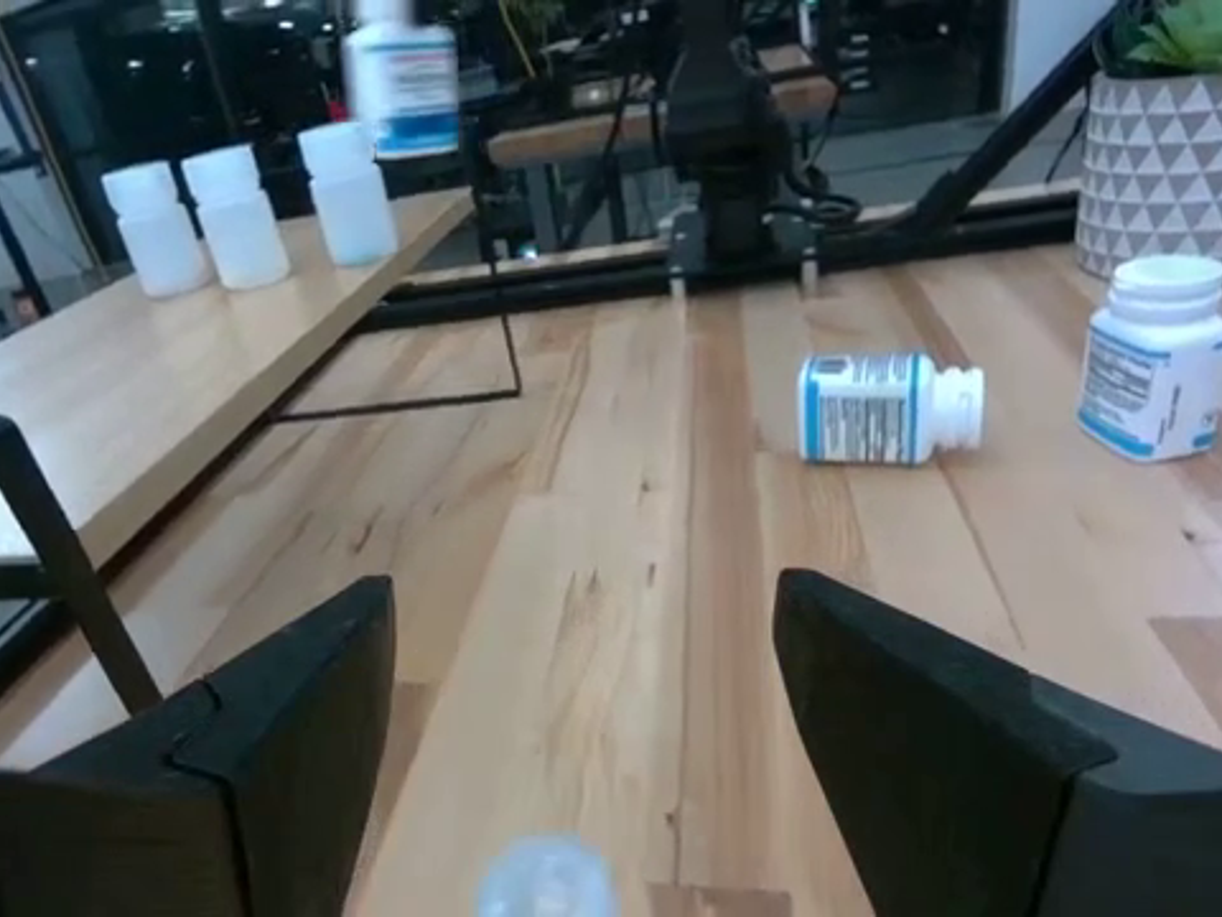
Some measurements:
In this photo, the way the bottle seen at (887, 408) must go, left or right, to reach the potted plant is right.
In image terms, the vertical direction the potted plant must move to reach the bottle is down.
